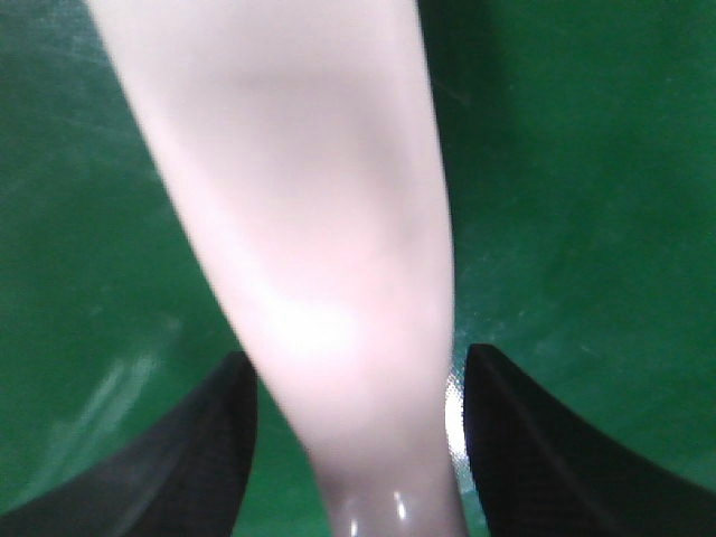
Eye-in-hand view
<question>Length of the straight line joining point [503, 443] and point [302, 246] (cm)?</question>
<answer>4.8 centimeters.</answer>
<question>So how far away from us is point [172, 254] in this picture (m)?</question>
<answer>0.147 meters.</answer>
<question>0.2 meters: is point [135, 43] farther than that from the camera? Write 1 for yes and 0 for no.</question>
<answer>0</answer>
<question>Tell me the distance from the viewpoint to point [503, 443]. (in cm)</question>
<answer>9.5 centimeters.</answer>
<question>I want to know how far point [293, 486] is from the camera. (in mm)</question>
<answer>182 millimeters.</answer>
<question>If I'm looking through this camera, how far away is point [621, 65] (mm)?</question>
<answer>131 millimeters.</answer>
